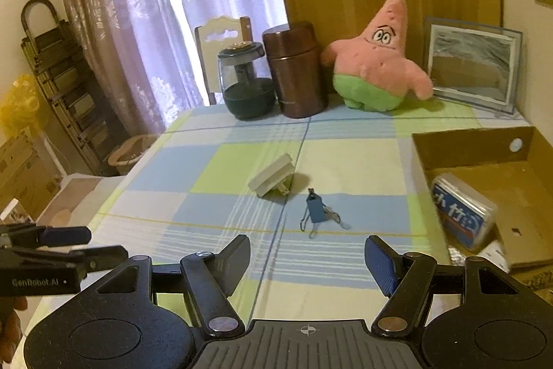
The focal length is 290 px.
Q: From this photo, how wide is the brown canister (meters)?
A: It measures about 0.102 m.
